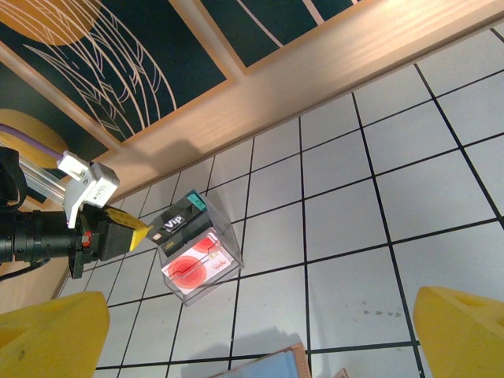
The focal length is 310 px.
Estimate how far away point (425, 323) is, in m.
0.085
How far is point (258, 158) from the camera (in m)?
0.565
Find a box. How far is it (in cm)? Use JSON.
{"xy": [193, 235], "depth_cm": 45.0}
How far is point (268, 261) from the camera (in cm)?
41.3
